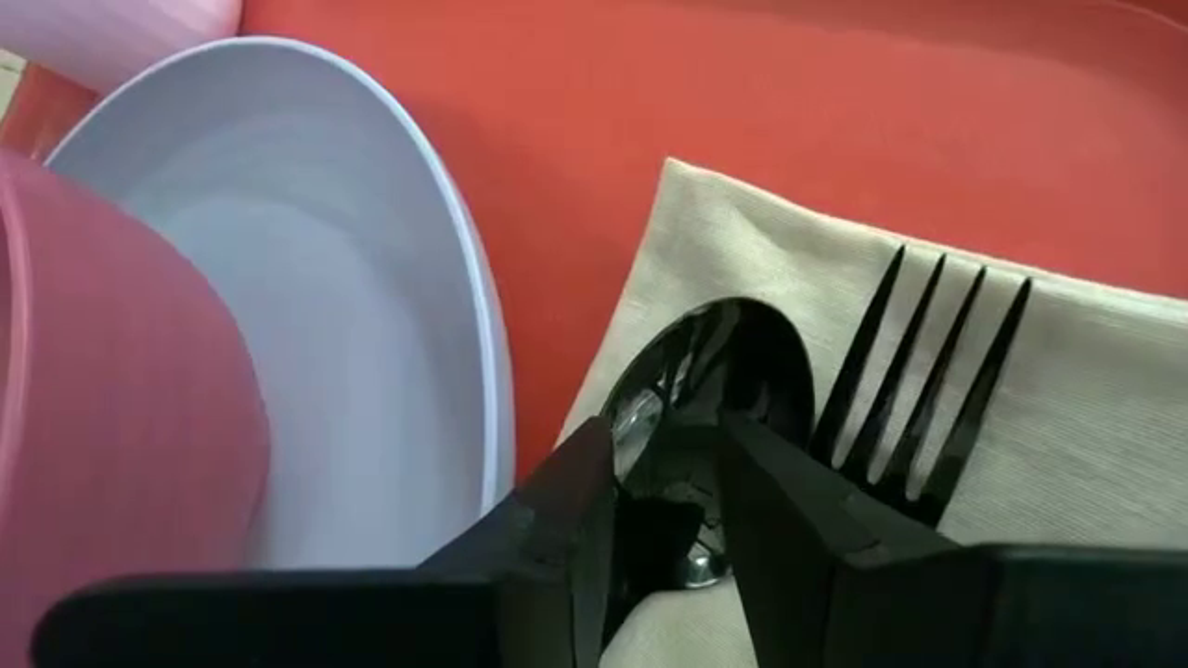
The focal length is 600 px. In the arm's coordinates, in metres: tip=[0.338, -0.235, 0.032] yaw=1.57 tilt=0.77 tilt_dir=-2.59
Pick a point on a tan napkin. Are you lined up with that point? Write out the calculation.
Tan napkin: at (1097, 427)
Where the gripper would land if lowered straight down: (691, 446)
Error right in the image ≈ 0.068 m
Error up in the image ≈ 0.000 m
Image right, in the arm's axes = (cos(yaw), sin(yaw)) = (cos(1.57), sin(1.57)) = (0.001, 1.000)
Image up, in the arm's axes = (-sin(yaw), cos(yaw)) = (-1.000, 0.001)
Move = error right · image right + error up · image up = 0.068 · (0.001, 1.000) + 0.000 · (-1.000, 0.001) = (0.000, 0.068) m
New position = tip + move = (0.338, -0.235) + (0.000, 0.068) = (0.338, -0.167) m
Length of the move = √(0.000² + 0.068²) = 0.068 m
Lined up (within 0.02 m)? 0.068 ≥ 0.02, so no
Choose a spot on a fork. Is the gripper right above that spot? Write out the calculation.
Fork: at (908, 457)
Where the gripper would land if lowered straight down: (691, 446)
Error right in the image ≈ 0.040 m
Error up in the image ≈ -0.003 m
Image right, in the arm's axes = (cos(yaw), sin(yaw)) = (cos(1.57), sin(1.57)) = (0.001, 1.000)
Image up, in the arm's axes = (-sin(yaw), cos(yaw)) = (-1.000, 0.001)
Move = error right · image right + error up · image up = 0.040 · (0.001, 1.000) + (-0.003) · (-1.000, 0.001) = (0.003, 0.040) m
New position = tip + move = (0.338, -0.235) + (0.003, 0.040) = (0.341, -0.195) m
Length of the move = √(0.003² + 0.040²) = 0.040 m
Lined up (within 0.02 m)? 0.040 ≥ 0.02, so no
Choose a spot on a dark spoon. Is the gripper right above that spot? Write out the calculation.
Dark spoon: at (715, 372)
Where the gripper would land if lowered straight down: (691, 446)
Error right in the image ≈ 0.006 m
Error up in the image ≈ 0.015 m
Image right, in the arm's axes = (cos(yaw), sin(yaw)) = (cos(1.57), sin(1.57)) = (0.001, 1.000)
Image up, in the arm's axes = (-sin(yaw), cos(yaw)) = (-1.000, 0.001)
Move = error right · image right + error up · image up = 0.006 · (0.001, 1.000) + 0.015 · (-1.000, 0.001) = (-0.015, 0.006) m
New position = tip + move = (0.338, -0.235) + (-0.015, 0.006) = (0.323, -0.229) m
Length of the move = √((-0.015)² + 0.006²) = 0.016 m
Lined up (within 0.02 m)? 0.016 < 0.02, so yes
